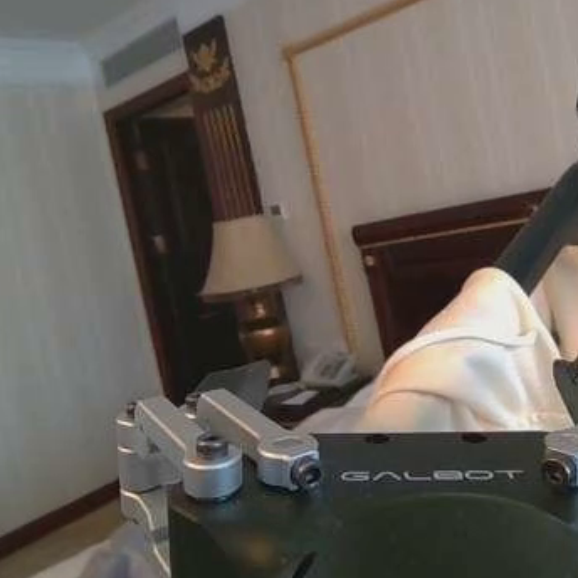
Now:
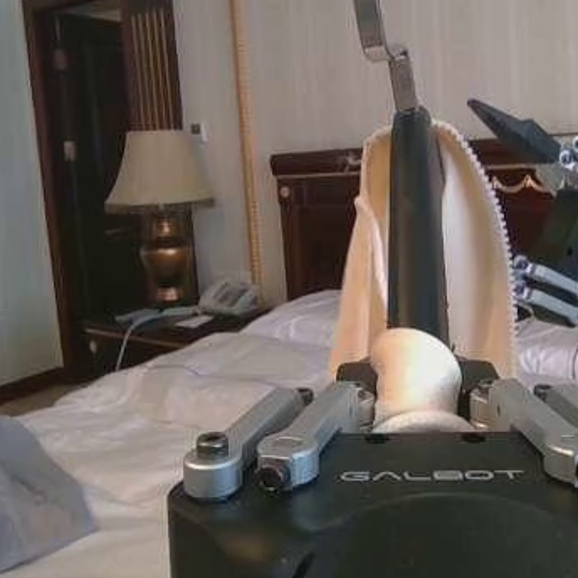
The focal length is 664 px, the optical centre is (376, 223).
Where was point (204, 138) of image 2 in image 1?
[284, 218]
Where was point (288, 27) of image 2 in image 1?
[351, 104]
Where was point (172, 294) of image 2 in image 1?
[274, 373]
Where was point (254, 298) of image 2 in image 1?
[353, 367]
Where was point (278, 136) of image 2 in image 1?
[356, 208]
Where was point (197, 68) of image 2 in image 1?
[270, 153]
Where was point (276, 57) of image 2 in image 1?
[344, 133]
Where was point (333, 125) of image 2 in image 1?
[407, 190]
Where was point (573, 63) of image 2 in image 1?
out of view
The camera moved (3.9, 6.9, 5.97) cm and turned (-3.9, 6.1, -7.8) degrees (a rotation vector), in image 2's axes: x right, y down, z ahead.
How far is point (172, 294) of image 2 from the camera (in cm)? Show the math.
Same point in image 1: (274, 373)
Lens distortion: small
Corrected for the turn = (274, 373) rotated by (3.9, -6.1, 7.8) degrees = (185, 309)
Disparity in y = 309 − 294 = 15 px
Pixels from centre = 309 − 223 = 86 px
Depth = (focal length × move down − pixels from centre × move ahead) ÷ disparity = (664 × 6.9 − 86 × 5.97) ÷ 15 = (4581.6 − 513.42) ÷ 15 = 4068.18 ÷ 15 = 271.2 cm
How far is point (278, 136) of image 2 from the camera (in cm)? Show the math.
Same point in image 1: (356, 208)
Lens distortion: small
Corrected for the turn = (356, 208) rotated by (3.9, -6.1, 7.8) degrees = (290, 155)
Disparity in y = 155 − 136 = 19 px
Pixels from centre = 155 − 223 = -68 px
Depth = (focal length × move down − pixels from centre × move ahead) ÷ disparity = (664 × 6.9 − (-68) × 5.97) ÷ 19 = (4581.6 − (-405.96)) ÷ 19 = 4987.56 ÷ 19 = 262.5 cm
